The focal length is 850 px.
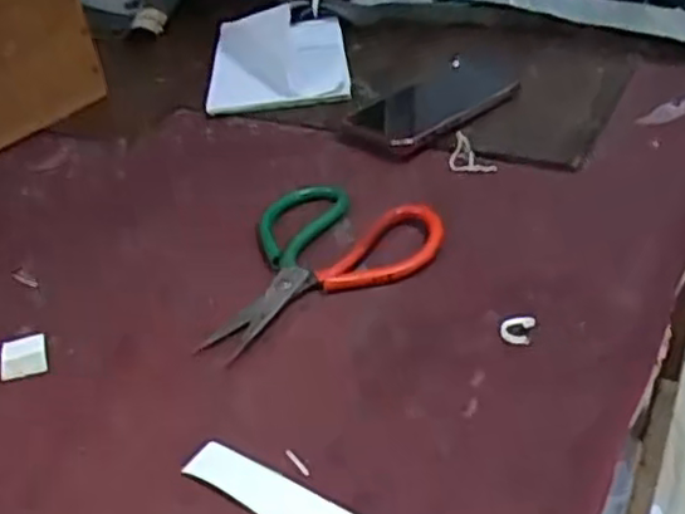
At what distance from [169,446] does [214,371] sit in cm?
5.8

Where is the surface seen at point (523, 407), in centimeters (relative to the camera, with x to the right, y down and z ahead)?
(9.8, 8.2, 46.2)

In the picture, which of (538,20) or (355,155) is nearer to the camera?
(355,155)

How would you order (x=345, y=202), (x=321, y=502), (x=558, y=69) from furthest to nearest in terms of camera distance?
(x=558, y=69) → (x=345, y=202) → (x=321, y=502)

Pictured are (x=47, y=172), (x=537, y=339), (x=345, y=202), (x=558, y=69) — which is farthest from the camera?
(x=558, y=69)

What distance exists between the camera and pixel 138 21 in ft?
3.056

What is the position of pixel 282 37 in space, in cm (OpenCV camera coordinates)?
(-5.8, -21.2, 81.9)

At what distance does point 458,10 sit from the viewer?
86.2 cm

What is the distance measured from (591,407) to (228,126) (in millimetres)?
427

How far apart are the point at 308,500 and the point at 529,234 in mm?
253

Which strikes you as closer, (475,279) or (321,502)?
(321,502)

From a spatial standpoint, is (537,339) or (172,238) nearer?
(537,339)

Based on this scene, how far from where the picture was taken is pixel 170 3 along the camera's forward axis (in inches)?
36.80

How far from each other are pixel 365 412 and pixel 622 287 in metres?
0.183

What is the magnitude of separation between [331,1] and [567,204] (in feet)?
1.381

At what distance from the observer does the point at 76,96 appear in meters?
0.781

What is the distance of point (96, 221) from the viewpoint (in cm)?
64.1

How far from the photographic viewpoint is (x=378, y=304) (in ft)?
1.776

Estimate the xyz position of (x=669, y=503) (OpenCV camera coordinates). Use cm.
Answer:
(46.0, 34.7, 120.8)

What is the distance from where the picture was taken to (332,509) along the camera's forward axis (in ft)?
1.360

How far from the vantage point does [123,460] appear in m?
0.451

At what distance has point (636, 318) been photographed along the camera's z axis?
51.0cm

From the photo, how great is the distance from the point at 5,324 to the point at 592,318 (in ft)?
1.226
